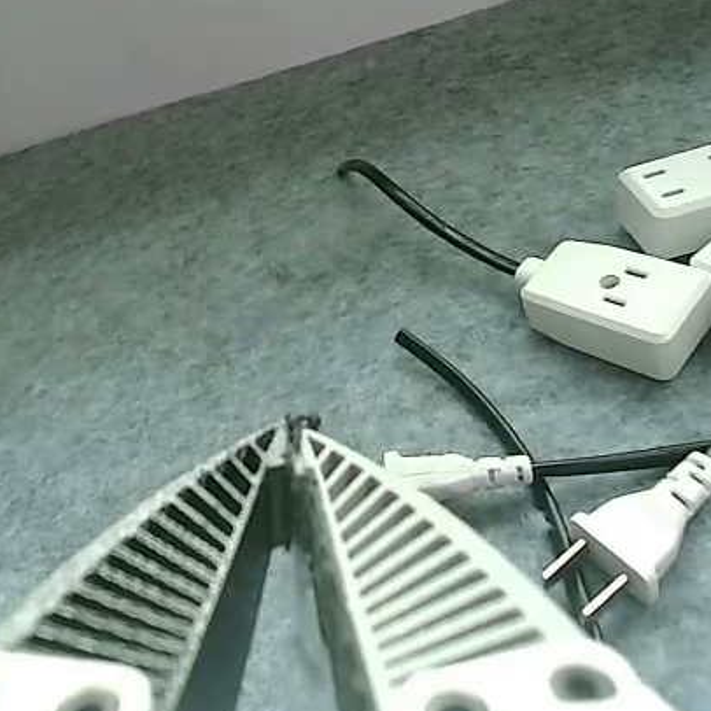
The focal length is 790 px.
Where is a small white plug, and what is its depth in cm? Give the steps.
Location: (442, 475)
Endpoints: (456, 497), (458, 455)
Size in pixels = sqrt((458 - 456)^2 + (497 - 455)^2) = 42 px
Real size ≈ 1.1 cm
Depth = focal length * real size / size in pixels = 790 * 1.1 / 42 = 20.7 cm
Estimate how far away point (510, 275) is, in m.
0.28
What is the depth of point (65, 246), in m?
0.39
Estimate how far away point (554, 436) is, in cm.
22.5
